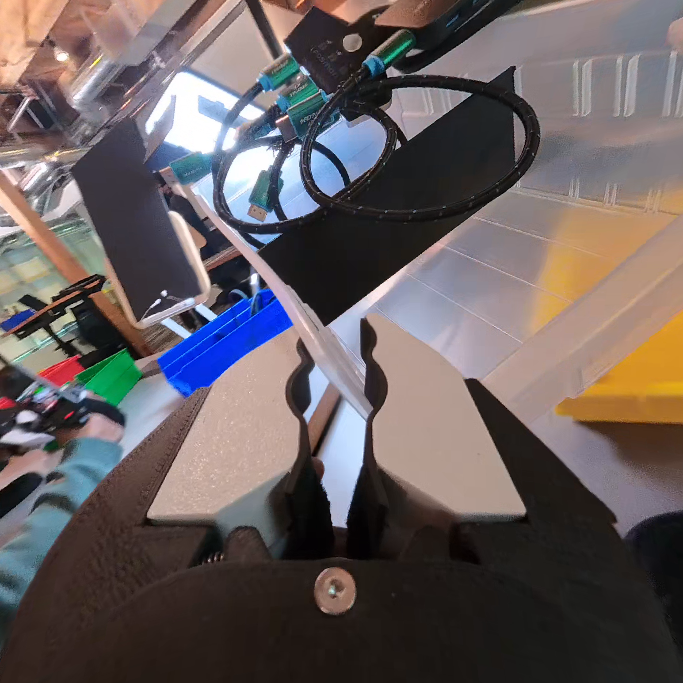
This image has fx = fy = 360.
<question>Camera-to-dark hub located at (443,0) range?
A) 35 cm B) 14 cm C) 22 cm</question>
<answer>C</answer>
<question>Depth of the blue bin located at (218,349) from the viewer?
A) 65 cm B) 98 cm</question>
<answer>A</answer>
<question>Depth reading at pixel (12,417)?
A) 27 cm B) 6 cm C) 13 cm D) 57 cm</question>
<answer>D</answer>
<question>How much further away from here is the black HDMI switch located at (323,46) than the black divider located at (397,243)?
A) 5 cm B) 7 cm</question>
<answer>A</answer>
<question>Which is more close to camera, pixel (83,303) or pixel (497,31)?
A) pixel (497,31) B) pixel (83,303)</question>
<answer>A</answer>
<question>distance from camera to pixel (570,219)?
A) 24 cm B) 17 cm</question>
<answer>A</answer>
